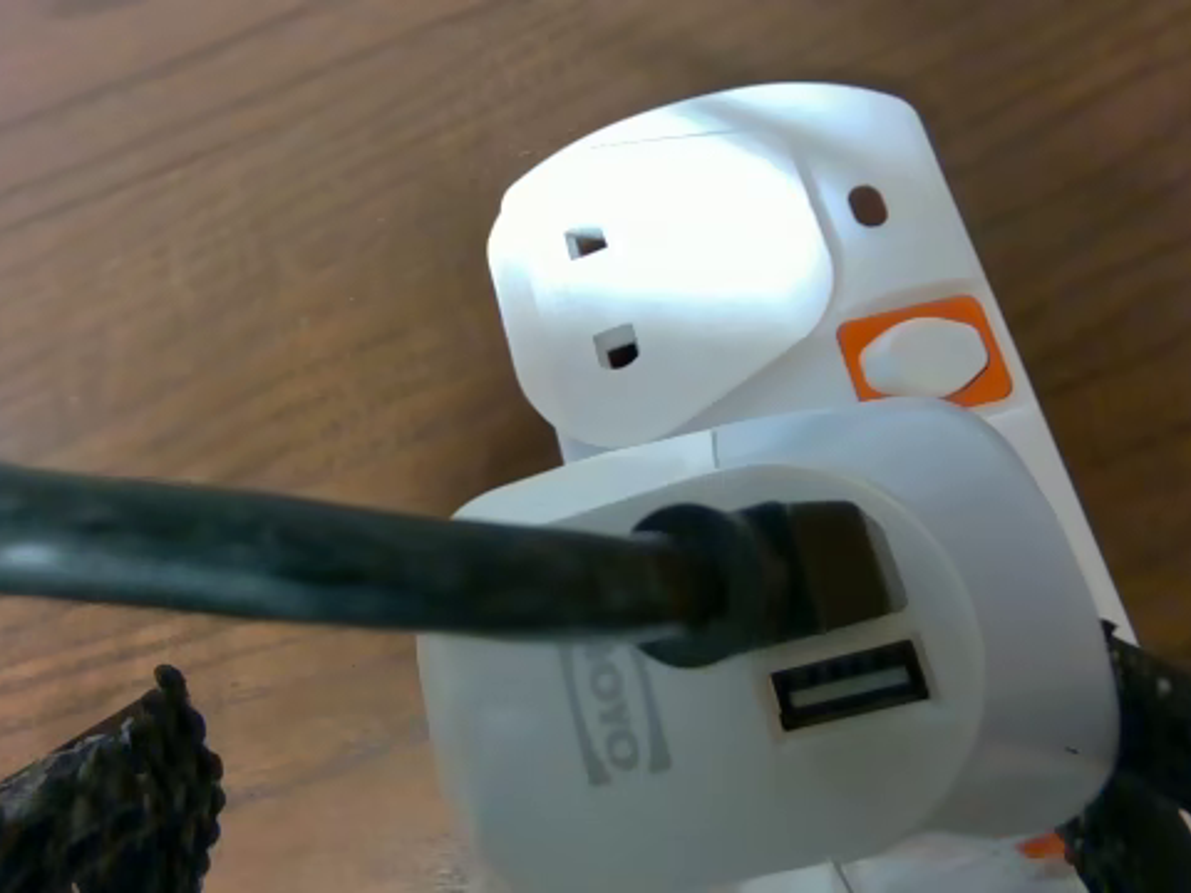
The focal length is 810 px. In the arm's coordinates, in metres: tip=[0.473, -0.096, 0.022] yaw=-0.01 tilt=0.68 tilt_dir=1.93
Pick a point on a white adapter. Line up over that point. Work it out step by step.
White adapter: at (760, 670)
Where the gripper would land: (578, 738)
Offset right in the image ≈ 0.022 m
Offset up in the image ≈ 0.009 m
Image right, in the arm's axes = (cos(yaw), sin(yaw)) = (cos(-0.01), sin(-0.01)) = (1.000, -0.010)
Image up, in the arm's axes = (-sin(yaw), cos(yaw)) = (0.010, 1.000)
Move = offset right × image right + offset up × image up = 0.022 × (1.000, -0.010) + 0.009 × (0.010, 1.000) = (0.022, 0.009) m
Target = tip + move = (0.473, -0.096) + (0.022, 0.009) = (0.495, -0.087) m
Distance to move = √(0.022² + 0.009²) = 0.024 m
Lined up before moving (within 0.02 m)? 0.024 ≥ 0.02, so no
